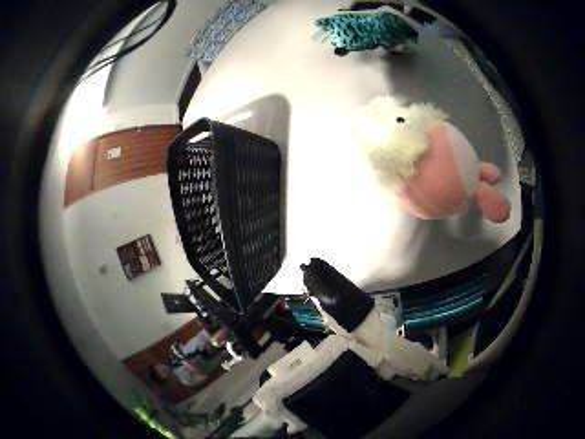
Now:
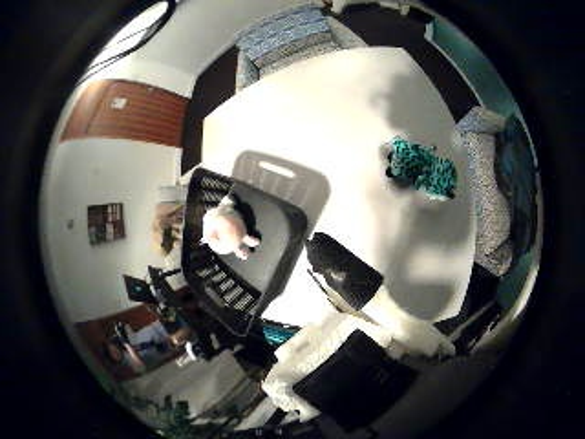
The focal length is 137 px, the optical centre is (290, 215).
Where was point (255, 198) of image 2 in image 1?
hidden
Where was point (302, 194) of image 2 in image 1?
[264, 125]
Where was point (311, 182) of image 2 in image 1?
[269, 107]
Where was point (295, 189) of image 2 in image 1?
[256, 124]
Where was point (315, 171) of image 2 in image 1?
[268, 96]
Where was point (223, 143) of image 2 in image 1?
hidden
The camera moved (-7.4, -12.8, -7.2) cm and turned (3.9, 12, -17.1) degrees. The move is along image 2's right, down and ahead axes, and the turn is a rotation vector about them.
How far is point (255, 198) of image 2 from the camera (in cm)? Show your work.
Same point in image 1: hidden, so can't triangulate
Depth ≈ 36.7 cm
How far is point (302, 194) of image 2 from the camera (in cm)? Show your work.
Same point in image 1: (264, 125)
Lens distortion: too large to triangulate
Depth ≈ 31.2 cm
